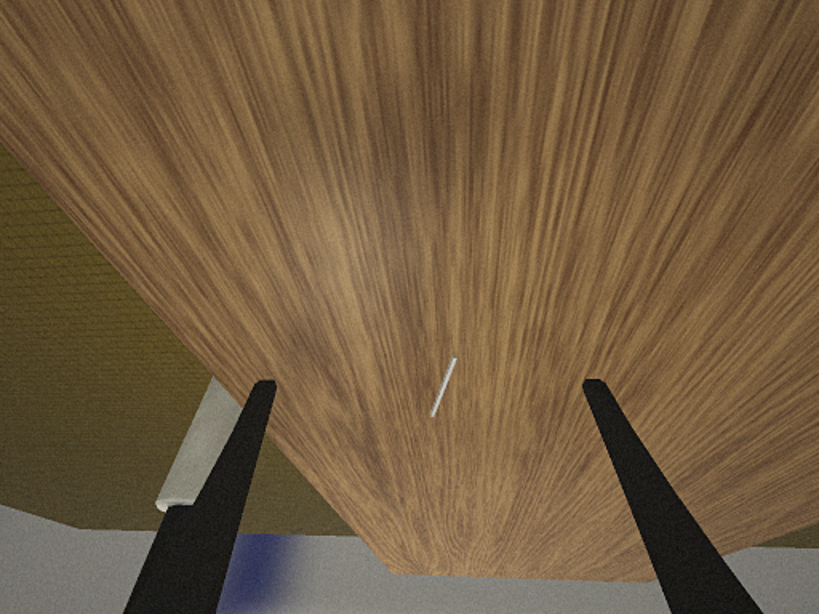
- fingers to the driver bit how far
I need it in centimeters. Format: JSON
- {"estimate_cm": 11.5}
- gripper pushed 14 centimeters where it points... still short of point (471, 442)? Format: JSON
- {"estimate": false}
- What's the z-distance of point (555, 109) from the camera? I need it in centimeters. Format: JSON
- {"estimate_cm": 11.7}
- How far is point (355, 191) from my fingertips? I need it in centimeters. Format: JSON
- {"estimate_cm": 7.6}
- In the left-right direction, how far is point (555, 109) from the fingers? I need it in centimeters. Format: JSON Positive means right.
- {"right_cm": 4.0}
